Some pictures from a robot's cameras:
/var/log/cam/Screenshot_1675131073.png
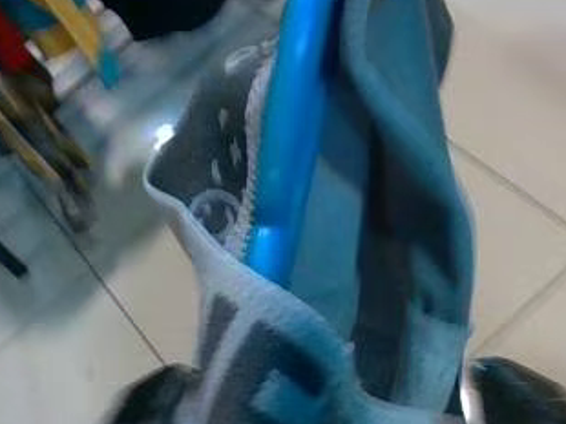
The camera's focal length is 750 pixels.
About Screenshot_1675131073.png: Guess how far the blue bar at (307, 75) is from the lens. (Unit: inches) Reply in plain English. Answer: It's roughly 3.9 inches from the lens.
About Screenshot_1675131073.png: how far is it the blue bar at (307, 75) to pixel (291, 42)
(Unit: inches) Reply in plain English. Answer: It comes to 0.2 inches.
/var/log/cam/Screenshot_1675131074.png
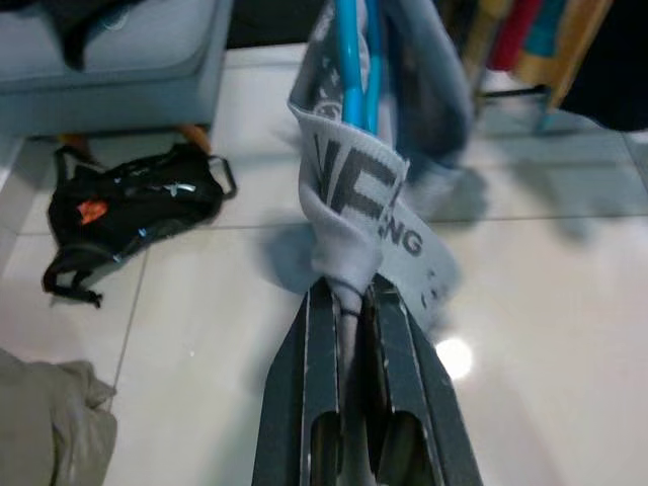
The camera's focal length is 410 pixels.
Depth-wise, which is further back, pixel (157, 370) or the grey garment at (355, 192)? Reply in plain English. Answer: It's pixel (157, 370).
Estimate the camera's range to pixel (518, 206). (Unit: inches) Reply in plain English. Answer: The depth is 37.8 inches.
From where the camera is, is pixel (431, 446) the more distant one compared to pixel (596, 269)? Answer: nope
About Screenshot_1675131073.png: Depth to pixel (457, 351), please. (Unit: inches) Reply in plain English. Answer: I'd say 4.8 inches.
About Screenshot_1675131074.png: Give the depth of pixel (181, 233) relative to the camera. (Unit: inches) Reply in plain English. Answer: Its depth is about 40.2 inches.
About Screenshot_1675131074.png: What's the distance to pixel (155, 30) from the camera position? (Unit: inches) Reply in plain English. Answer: Roughly 32.5 inches from the viewpoint.
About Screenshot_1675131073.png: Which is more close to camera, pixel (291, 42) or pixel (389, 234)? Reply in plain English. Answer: Pixel (291, 42), it seems.
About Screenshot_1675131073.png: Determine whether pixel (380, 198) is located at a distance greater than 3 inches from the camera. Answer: yep
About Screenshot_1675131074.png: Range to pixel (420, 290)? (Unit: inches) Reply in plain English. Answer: Pixel (420, 290) sits about 4.7 inches away.
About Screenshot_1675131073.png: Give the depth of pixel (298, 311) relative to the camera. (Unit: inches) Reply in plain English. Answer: The camera is 3.2 inches from pixel (298, 311).
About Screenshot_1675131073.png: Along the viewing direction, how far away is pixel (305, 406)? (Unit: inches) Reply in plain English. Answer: Approximately 3.2 inches.
